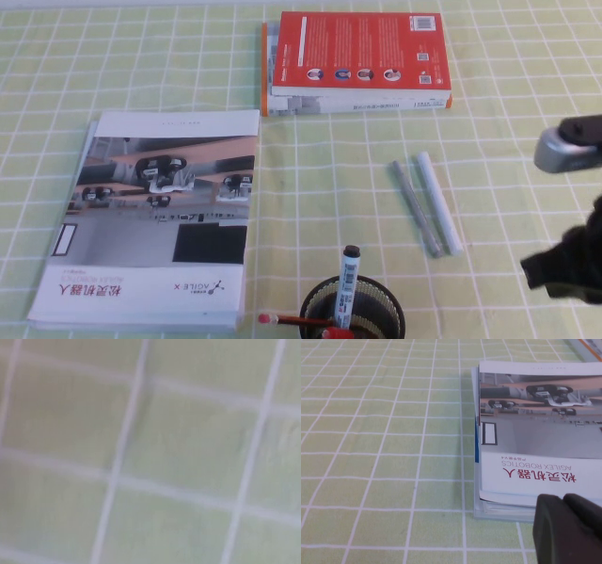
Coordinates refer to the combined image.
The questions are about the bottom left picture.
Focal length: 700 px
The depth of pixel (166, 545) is 26.4cm.
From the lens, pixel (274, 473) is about 26.0cm away.
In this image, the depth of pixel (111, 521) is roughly 26.5cm.
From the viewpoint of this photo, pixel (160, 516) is 26.4cm away.
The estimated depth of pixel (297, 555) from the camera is 26.0cm.
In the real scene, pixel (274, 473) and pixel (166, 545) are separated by 4.8cm, point to point.
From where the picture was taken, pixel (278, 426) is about 26.0cm away.
